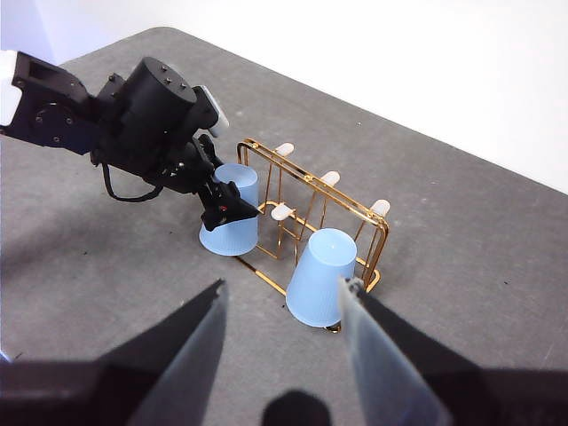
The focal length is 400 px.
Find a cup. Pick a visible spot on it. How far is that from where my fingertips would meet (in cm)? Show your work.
Where the fingertips would meet: at (290, 288), depth ~ 13.4 cm
Cup: at (328, 257), depth ~ 43.5 cm
Forward = object depth - fingertip depth = 43.5 - 13.4 = 30.1 cm
Right of the fingertips ~ 4.1 cm
Down from the fingertips ~ 2.4 cm
Distance = sqrt(forward**2 + right**2 + down**2) = sqrt(30.1**2 + 4.1**2 + 2.4**2) = 30.5 cm
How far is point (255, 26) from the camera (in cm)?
93.3
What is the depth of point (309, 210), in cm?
61.2
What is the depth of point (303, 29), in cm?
87.0
